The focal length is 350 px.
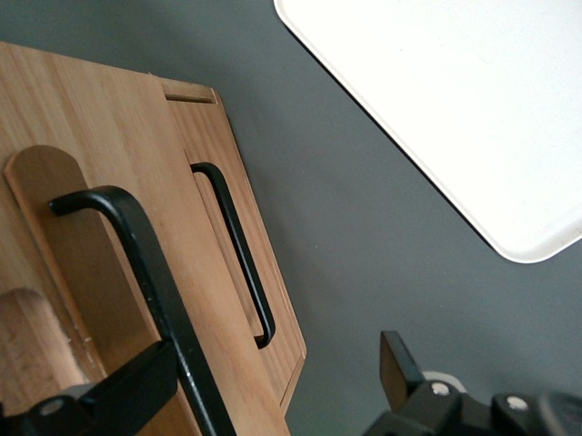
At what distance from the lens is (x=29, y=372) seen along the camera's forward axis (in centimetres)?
12.6

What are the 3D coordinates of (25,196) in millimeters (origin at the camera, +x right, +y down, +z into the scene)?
(-99, -8, 128)

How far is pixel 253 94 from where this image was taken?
0.384 meters

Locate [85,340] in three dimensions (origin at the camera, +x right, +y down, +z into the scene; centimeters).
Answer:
(-8.2, 4.8, 13.6)

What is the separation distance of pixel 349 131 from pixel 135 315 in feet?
0.922

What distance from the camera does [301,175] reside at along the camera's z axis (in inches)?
15.56

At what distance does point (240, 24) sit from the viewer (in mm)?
367

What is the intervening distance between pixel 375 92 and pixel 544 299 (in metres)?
0.278

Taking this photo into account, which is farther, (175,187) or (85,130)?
(175,187)

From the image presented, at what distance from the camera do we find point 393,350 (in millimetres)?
120

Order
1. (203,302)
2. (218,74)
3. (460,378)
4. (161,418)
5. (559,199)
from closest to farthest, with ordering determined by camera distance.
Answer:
(161,418) → (203,302) → (559,199) → (218,74) → (460,378)

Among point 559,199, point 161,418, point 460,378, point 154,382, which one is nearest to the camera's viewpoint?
point 154,382

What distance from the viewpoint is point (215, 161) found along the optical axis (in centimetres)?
34.1

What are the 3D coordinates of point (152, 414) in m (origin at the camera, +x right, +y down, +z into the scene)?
(-0.049, 0.067, 0.119)

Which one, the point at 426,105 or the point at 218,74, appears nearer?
the point at 426,105

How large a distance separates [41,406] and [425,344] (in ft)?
1.304

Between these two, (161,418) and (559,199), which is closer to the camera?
(161,418)

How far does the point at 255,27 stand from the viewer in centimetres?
36.4

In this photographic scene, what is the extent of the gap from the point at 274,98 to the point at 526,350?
39.1 centimetres

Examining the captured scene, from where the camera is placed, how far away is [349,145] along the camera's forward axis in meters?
0.372

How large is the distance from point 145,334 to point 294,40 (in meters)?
0.315

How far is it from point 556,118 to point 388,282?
22.8 cm

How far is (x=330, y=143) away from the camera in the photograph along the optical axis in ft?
1.235
